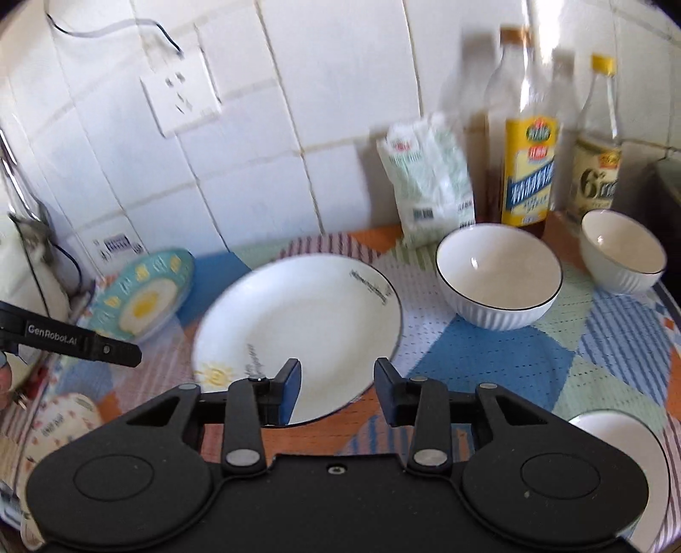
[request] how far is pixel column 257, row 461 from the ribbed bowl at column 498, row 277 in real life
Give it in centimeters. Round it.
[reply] 30 cm
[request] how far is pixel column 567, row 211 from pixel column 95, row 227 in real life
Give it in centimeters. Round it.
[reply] 74 cm
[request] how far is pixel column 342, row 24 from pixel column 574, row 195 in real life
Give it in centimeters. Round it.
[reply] 34 cm
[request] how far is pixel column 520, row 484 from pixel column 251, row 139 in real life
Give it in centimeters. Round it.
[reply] 40 cm
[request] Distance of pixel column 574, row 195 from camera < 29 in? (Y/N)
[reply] Y
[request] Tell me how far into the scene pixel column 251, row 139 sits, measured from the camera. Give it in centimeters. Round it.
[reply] 34 cm
